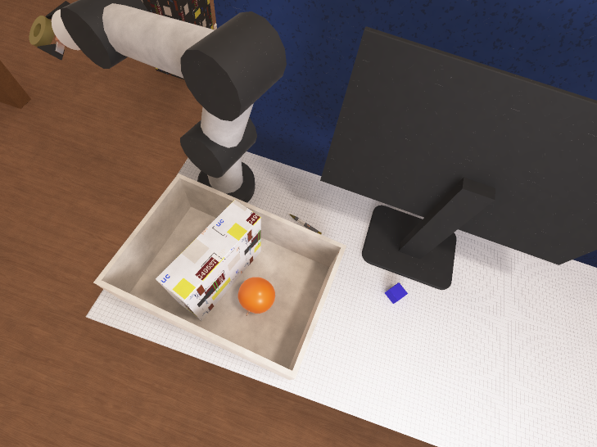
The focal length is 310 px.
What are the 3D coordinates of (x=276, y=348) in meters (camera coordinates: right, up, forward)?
(-0.045, -0.253, 0.629)

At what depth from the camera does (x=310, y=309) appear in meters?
0.67

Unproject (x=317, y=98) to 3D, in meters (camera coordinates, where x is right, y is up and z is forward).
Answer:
(0.051, 0.339, 0.857)

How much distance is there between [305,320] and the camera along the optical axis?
0.66m

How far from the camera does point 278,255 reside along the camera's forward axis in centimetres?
72.3

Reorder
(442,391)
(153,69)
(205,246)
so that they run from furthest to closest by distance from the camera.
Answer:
(153,69)
(442,391)
(205,246)

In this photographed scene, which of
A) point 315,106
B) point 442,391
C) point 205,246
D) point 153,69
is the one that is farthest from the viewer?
point 153,69

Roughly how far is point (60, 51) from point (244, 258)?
597mm

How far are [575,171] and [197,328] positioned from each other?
0.62 meters

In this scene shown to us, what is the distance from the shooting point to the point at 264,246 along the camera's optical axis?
73.0 cm

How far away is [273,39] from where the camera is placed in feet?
1.46

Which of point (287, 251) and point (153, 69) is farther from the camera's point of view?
point (153, 69)

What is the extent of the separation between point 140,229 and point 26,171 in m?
1.75

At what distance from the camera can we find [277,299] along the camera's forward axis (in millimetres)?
675

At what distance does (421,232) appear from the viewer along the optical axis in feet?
2.15

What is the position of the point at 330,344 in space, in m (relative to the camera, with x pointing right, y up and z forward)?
(0.066, -0.252, 0.647)

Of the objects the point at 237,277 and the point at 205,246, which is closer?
the point at 205,246

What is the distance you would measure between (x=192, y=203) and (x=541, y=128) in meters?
0.66

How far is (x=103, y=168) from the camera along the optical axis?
184.9 centimetres

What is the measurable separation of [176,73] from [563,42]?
69.4 cm

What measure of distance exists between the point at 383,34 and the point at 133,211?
1704 mm

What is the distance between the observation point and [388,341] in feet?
2.17

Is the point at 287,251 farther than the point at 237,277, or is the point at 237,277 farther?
the point at 287,251
